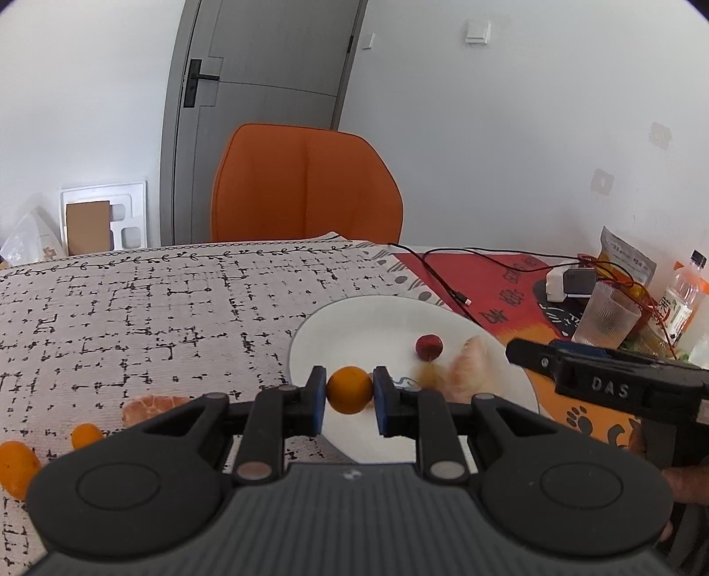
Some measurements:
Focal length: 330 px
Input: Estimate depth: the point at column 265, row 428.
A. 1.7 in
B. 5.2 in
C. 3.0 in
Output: C. 3.0 in
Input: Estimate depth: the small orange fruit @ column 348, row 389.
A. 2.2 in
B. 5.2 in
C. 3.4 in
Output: B. 5.2 in
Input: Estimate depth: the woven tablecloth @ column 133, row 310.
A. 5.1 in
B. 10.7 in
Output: B. 10.7 in
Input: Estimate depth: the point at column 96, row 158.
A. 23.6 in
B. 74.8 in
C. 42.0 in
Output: C. 42.0 in
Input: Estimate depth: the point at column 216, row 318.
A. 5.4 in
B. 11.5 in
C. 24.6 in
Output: B. 11.5 in
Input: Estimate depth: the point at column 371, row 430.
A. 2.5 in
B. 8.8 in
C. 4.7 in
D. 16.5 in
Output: B. 8.8 in
